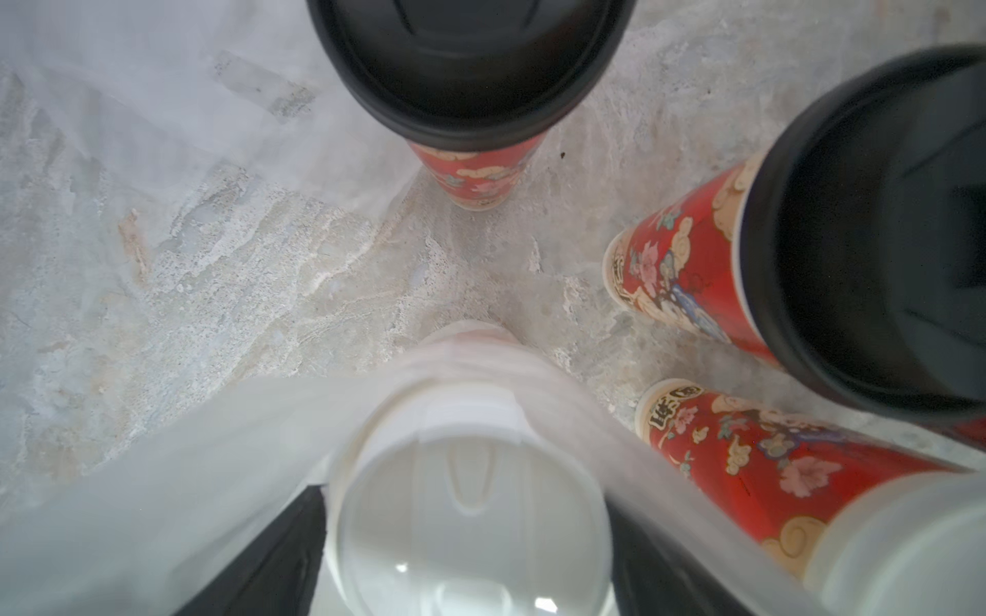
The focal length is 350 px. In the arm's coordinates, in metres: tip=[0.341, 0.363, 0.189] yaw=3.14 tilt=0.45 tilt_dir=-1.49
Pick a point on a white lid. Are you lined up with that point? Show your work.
White lid: at (878, 580)
Spot straight below the gripper: (482, 373)
Error right in the image ≈ 0.110 m
Error up in the image ≈ -0.017 m
Image right, in the arm's axes = (cos(yaw), sin(yaw)) = (cos(3.14), sin(3.14)) = (-1.000, 0.002)
Image up, in the arm's axes = (-sin(yaw), cos(yaw)) = (-0.002, -1.000)
Move = error right * image right + error up * image up = 0.110 * (-1.000, 0.002) + (-0.017) * (-0.002, -1.000) = (-0.110, 0.017) m
Target = tip + move = (0.341, 0.363) + (-0.110, 0.017) = (0.231, 0.380) m
Length of the move = sqrt((-0.110)^2 + 0.017^2) = 0.111 m
Lined up (within 0.02 m)? 0.111 >= 0.02, so no
